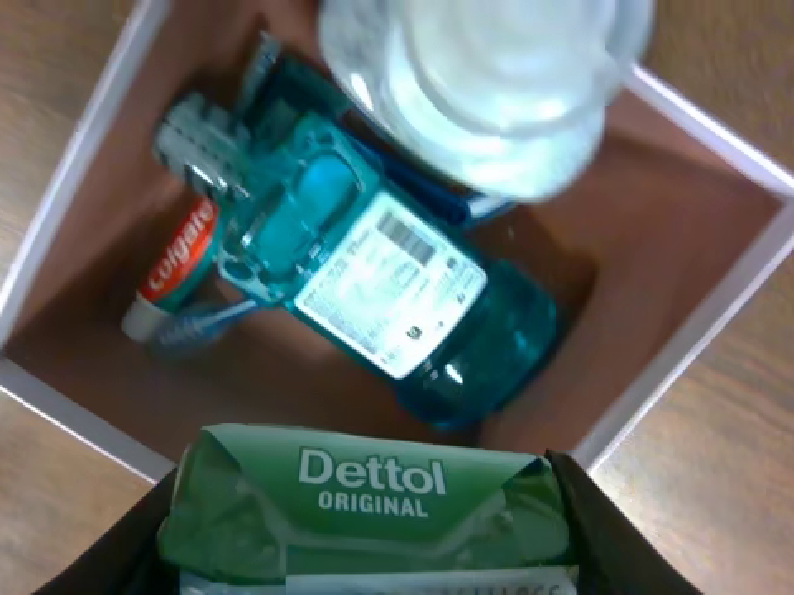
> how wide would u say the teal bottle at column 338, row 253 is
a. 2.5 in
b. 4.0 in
a. 2.5 in
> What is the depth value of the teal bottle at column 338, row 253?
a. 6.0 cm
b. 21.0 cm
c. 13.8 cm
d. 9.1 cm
b. 21.0 cm
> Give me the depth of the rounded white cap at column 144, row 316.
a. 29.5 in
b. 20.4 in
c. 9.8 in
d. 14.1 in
c. 9.8 in
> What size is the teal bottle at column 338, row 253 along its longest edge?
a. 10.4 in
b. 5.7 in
b. 5.7 in
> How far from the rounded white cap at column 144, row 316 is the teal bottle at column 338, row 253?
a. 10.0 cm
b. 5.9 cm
a. 10.0 cm
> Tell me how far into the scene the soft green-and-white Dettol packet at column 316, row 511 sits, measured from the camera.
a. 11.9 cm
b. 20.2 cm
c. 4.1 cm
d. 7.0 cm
d. 7.0 cm
